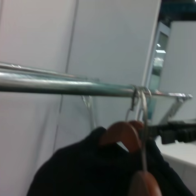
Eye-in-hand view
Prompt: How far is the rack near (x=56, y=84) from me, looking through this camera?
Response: Depth: 14.0 in.

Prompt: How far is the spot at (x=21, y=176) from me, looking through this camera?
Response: Depth: 47.7 in.

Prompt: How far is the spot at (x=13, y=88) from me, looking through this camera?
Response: Depth: 11.9 in.

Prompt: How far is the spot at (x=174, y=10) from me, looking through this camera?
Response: Depth: 197.6 in.

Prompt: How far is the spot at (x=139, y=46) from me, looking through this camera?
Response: Depth: 44.6 in.

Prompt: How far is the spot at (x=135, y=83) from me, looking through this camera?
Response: Depth: 45.0 in.

